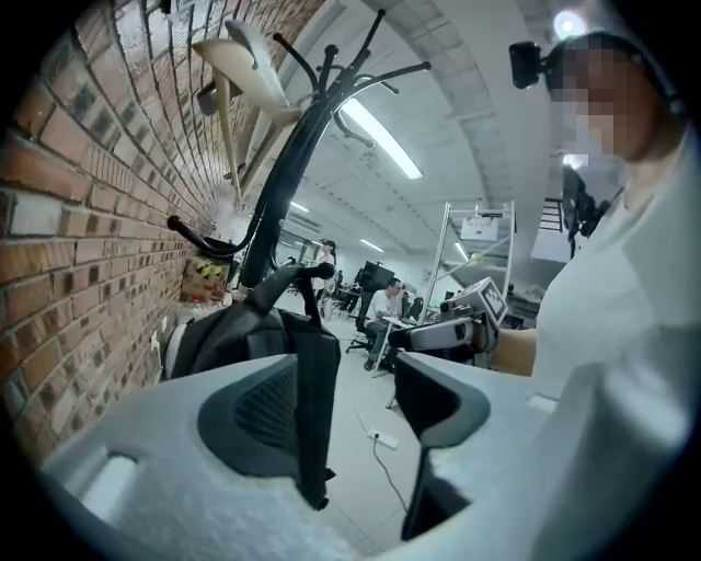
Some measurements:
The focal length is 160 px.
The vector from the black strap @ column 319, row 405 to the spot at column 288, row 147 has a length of 42.0 centimetres.
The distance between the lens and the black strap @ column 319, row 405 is 21.0 centimetres.
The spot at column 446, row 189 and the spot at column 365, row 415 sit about 317.8 centimetres from each other.
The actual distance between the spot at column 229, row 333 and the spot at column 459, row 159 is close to 261.9 centimetres.
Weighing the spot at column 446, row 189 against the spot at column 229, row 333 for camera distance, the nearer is the spot at column 229, row 333.
